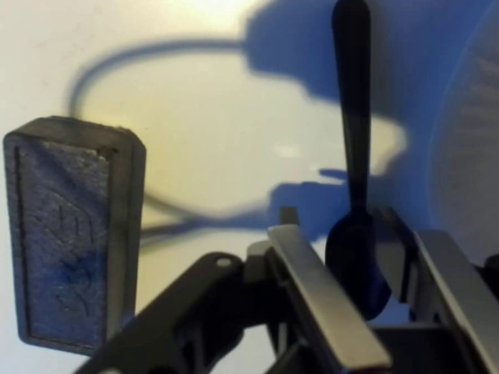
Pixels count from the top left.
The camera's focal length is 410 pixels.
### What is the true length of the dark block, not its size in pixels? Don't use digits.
Twelve centimetres.

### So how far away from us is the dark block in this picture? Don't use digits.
Nineteen centimetres.

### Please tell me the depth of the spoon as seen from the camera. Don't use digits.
Seventeen centimetres.

